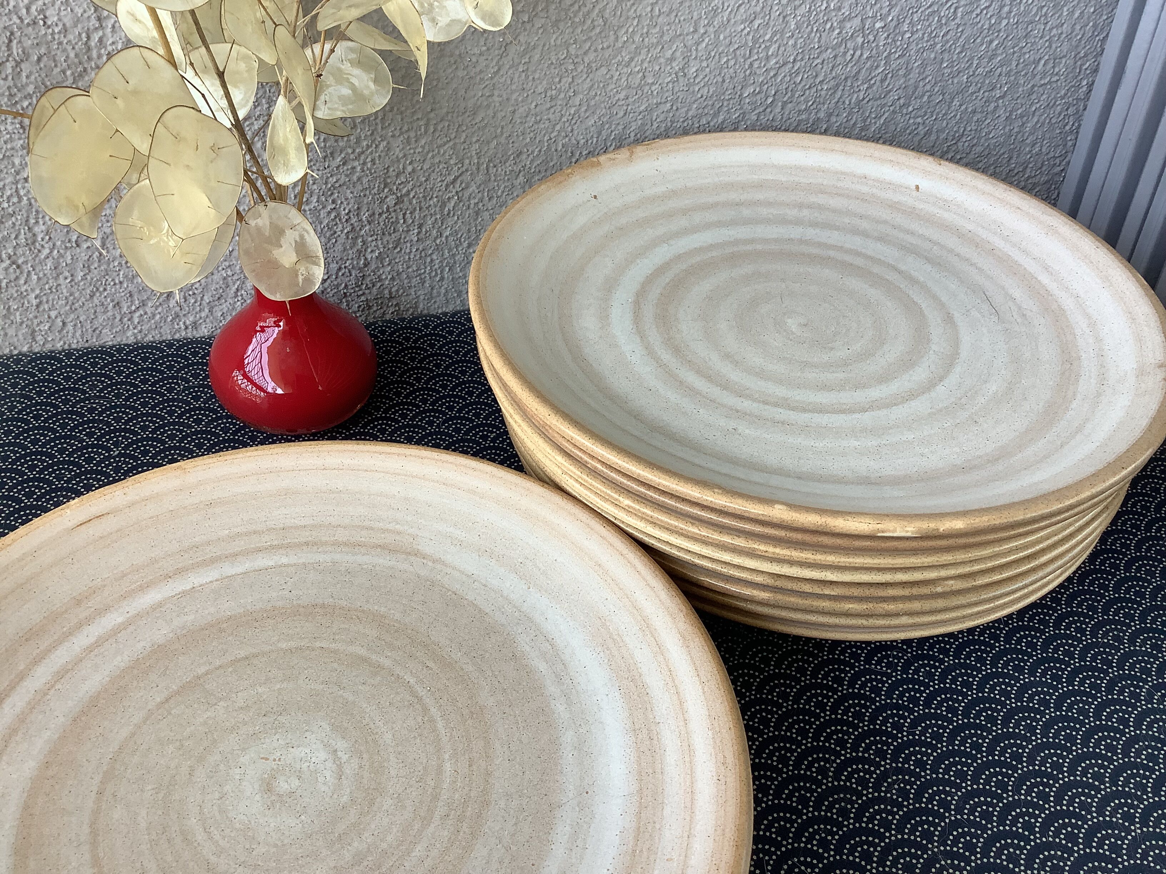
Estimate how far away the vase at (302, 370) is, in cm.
43.1
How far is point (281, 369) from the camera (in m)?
0.40
